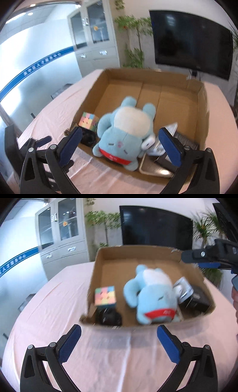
Input: Which one is closer up, the grey cabinet @ (62, 235) or the pastel puzzle cube @ (105, 295)?
Output: pastel puzzle cube
Input: Which has the larger distance to the camera, the dark screen @ (156, 226) or the light blue plush toy @ (156, 295)?
Output: dark screen
Input: What's the camera's distance to the pink cloth @ (59, 310) (millimetres)?
Output: 323
Input: Which is closer to where the photo was taken from, point (147, 363) or the open cardboard box @ (134, 248)?
Output: point (147, 363)
